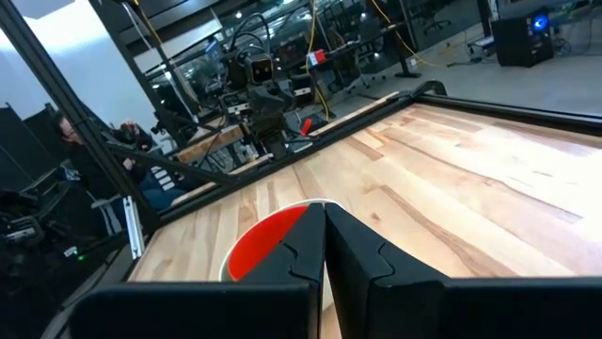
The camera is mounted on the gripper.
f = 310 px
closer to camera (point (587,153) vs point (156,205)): Point (587,153).
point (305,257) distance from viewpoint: 0.067 metres.
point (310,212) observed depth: 0.095 metres.
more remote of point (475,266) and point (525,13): Point (525,13).
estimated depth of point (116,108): 3.016 metres.
